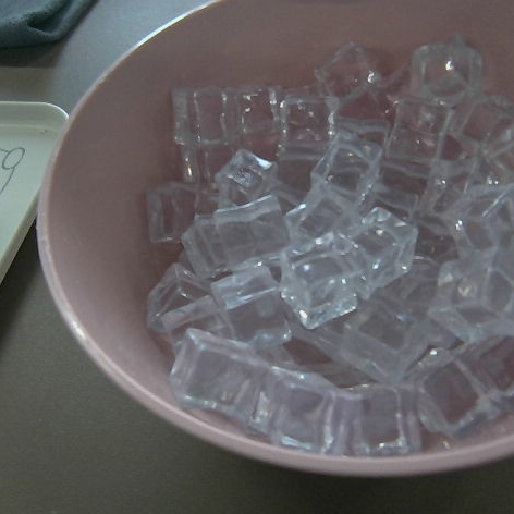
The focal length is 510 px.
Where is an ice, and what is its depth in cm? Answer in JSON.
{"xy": [246, 294], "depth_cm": 18.0}
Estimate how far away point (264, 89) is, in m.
0.23
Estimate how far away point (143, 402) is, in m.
0.12
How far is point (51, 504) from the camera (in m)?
0.20
